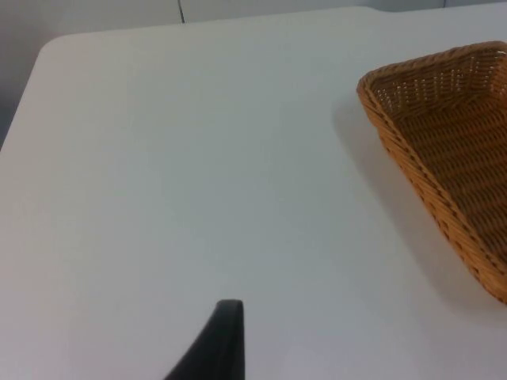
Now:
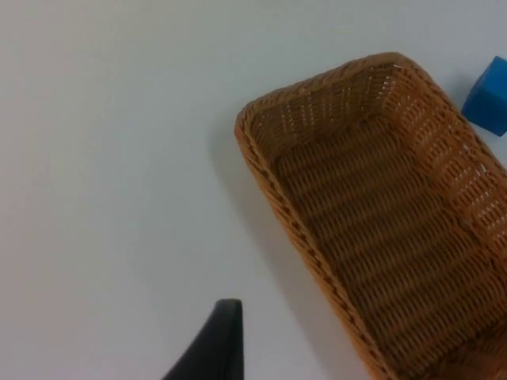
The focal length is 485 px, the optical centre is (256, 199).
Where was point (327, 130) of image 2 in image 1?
[438, 106]
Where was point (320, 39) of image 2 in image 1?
[434, 50]
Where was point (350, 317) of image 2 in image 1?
[455, 215]
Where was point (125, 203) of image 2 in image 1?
[264, 154]
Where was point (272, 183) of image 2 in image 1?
[387, 122]
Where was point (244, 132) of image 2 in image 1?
[364, 88]
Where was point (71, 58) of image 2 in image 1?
[231, 65]
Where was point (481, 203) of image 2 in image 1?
out of view
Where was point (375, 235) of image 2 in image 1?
[482, 181]
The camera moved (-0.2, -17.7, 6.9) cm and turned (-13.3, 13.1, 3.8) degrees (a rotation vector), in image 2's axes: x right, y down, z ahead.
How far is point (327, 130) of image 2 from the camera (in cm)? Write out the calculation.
Same point in image 1: (438, 106)
Lens distortion: small
With the camera's turn undone = (438, 106) rotated by (13.3, -13.1, -3.8) degrees = (318, -18)
Shift in y = -18 - 130 = -148 px
Pixels from centre = -18 - 199 = -217 px
Depth = (focal length * move down - pixels from centre * move ahead) / shift = (485 * (-17.7) - (-217) * 6.9) / (-148) = (-8584.5 - (-1497.3)) / (-148) = -7087.2 / (-148) = 47.9 cm
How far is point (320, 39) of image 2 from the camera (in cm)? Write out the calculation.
Same point in image 1: (434, 50)
Lens distortion: small
With the camera's turn undone = (434, 50) rotated by (13.3, -13.1, -3.8) degrees = (313, -82)
Shift in y = -82 - 39 = -121 px
Pixels from centre = -82 - 199 = -281 px
Depth = (focal length * move down - pixels from centre * move ahead) / shift = (485 * (-17.7) - (-281) * 6.9) / (-121) = (-8584.5 - (-1938.9)) / (-121) = -6645.6 / (-121) = 54.9 cm
